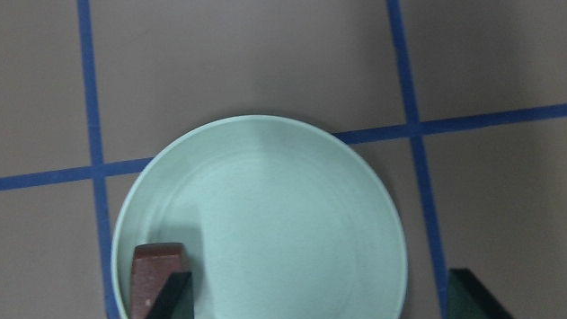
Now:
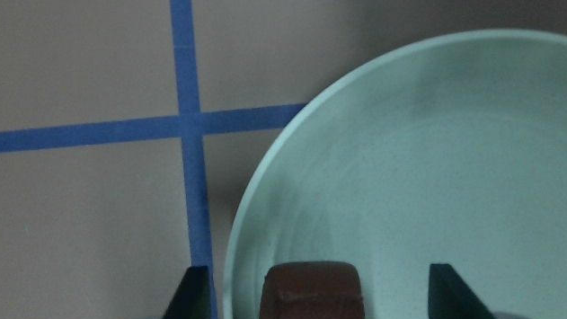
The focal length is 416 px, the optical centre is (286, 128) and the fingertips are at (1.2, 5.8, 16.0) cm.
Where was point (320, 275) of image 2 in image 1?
[160, 248]
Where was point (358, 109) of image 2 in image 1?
[189, 158]
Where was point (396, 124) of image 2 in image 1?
[215, 166]
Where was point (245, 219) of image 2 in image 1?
[124, 221]
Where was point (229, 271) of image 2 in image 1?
[115, 251]
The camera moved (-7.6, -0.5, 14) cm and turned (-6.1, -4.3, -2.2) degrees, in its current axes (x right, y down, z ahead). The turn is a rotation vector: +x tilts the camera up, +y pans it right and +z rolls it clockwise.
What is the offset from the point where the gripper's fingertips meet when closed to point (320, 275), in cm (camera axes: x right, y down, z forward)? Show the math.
In image 1: (160, 248)
Lens distortion: small
Without the rotation = (160, 248) rotated by (6.1, 4.3, 2.2) degrees = (192, 195)
Parallax in x = 192 - 320 = -128 px
Pixels from centre = 192 - 286 = -94 px
Depth = (focal length * move right - pixels from centre * move ahead) / parallax = (416 * (-7.6) - (-94) * 14) / (-128) = (-3161.6 - (-1316)) / (-128) = -1845.6 / (-128) = 14.4 cm
Right of the camera = (x - centre x) * depth / focal length = (320 - 286) * 14.4 / 416 = 1.2 cm
Down from the camera = (y - centre y) * depth / focal length = (275 - 128) * 14.4 / 416 = 5.1 cm
Offset = (right, down, depth) - fingertips = (1.2, 5.1, 14.4) - (1.2, 5.8, 16.0) = (0.0, -0.7, -1.6) cm
Between the fingers? yes
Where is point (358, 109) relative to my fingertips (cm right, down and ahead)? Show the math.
In image 1: (189, 158)
Lens distortion: small
Without the rotation = (189, 158) rotated by (6.1, 4.3, 2.2) degrees = (221, 110)
Parallax in x = 221 - 358 = -137 px
Pixels from centre = 221 - 286 = -65 px
Depth = (focal length * move right - pixels from centre * move ahead) / parallax = (416 * (-7.6) - (-65) * 14) / (-137) = (-3161.6 - (-910)) / (-137) = -2251.6 / (-137) = 16.4 cm
Right of the camera = (x - centre x) * depth / focal length = (358 - 286) * 16.4 / 416 = 2.8 cm
Down from the camera = (y - centre y) * depth / focal length = (109 - 128) * 16.4 / 416 = -0.7 cm
Offset = (right, down, depth) - fingertips = (2.8, -0.7, 16.4) - (1.2, 5.8, 16.0) = (1.6, -6.5, 0.4) cm
Between the fingers? no
